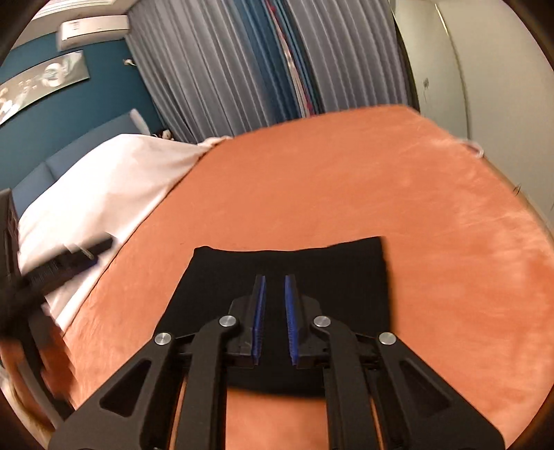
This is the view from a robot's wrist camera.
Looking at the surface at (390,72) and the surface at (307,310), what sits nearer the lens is the surface at (307,310).
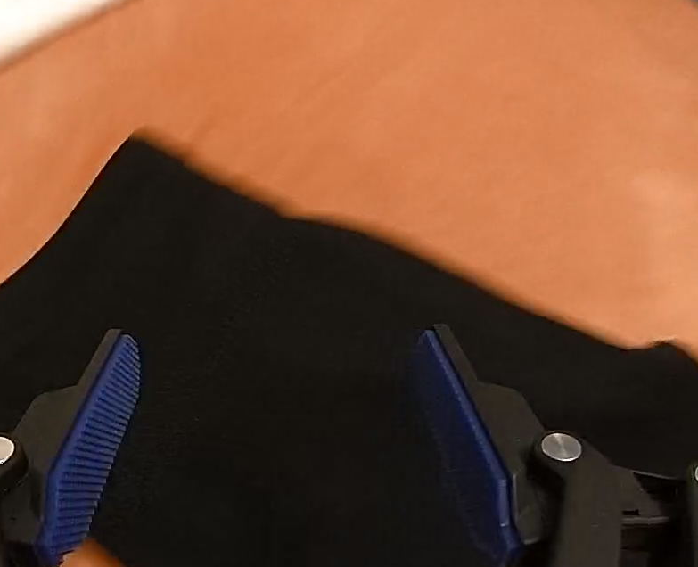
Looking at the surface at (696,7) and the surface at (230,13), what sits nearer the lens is the surface at (230,13).
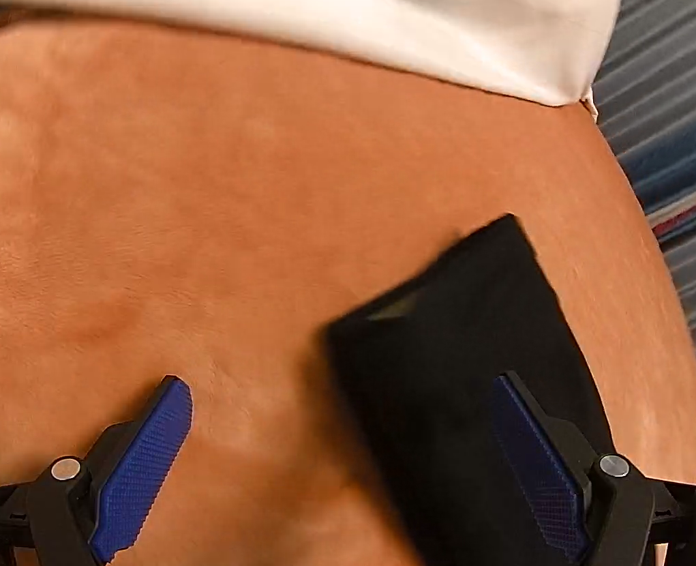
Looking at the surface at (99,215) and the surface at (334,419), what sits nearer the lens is the surface at (99,215).
